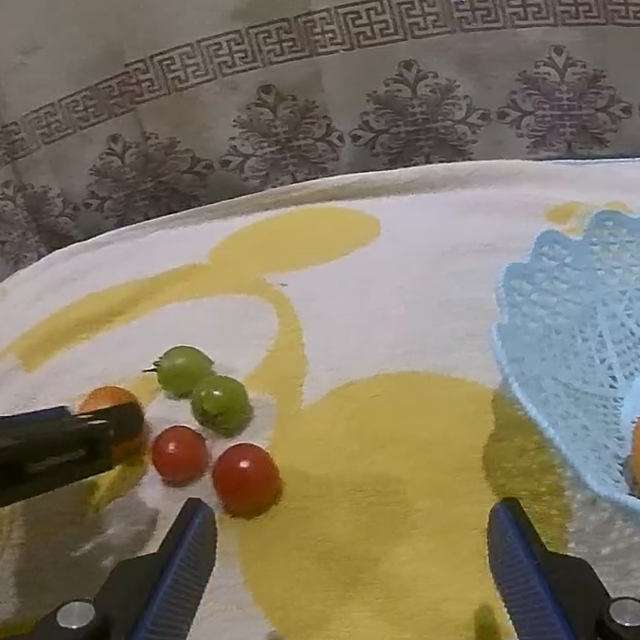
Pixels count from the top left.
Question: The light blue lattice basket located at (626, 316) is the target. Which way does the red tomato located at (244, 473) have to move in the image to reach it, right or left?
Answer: Right

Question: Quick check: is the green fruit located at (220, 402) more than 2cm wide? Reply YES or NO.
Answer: YES

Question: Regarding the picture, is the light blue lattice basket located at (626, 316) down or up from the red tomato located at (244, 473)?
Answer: Up

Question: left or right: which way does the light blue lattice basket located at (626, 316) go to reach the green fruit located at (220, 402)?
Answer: Left

